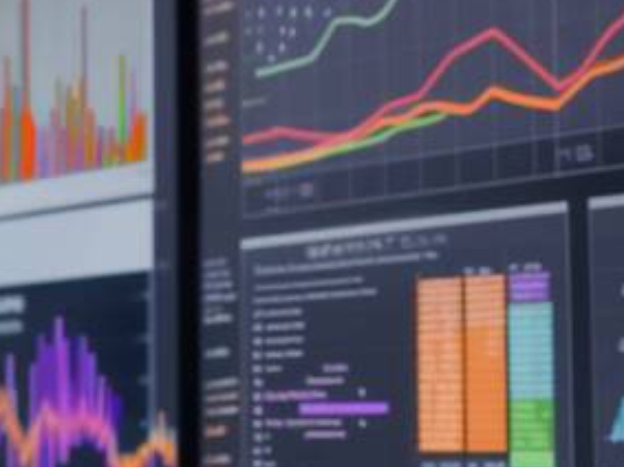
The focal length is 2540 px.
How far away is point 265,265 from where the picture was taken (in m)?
1.95

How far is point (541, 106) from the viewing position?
1.72 metres

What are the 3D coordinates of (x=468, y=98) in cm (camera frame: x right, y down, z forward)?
(11, -9, 178)

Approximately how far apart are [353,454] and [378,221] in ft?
0.56

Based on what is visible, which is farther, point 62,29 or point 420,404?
point 62,29

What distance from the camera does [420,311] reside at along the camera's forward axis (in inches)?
70.6

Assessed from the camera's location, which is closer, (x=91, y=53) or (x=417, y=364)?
(x=417, y=364)

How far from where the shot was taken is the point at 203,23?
2.04 m

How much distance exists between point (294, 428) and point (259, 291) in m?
0.11

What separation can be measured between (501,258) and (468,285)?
0.04m

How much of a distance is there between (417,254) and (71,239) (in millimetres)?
484

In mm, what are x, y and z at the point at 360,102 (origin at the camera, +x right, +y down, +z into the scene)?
(35, -95, 1868)

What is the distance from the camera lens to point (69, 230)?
7.22 ft

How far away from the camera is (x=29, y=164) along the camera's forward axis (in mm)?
2251

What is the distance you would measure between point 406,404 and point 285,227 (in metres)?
0.19

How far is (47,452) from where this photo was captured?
2217 millimetres

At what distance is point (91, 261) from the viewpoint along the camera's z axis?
2.17 m

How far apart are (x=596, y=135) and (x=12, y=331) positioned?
29.9 inches

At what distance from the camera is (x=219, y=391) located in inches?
78.6

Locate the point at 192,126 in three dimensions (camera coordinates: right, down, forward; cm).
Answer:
(-9, -9, 204)
